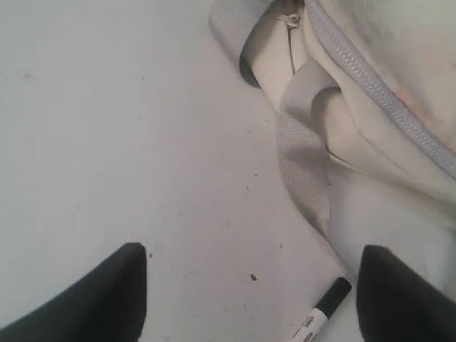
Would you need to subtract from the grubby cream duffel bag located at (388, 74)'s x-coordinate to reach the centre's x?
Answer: Yes
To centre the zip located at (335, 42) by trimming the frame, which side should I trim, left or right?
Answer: Left
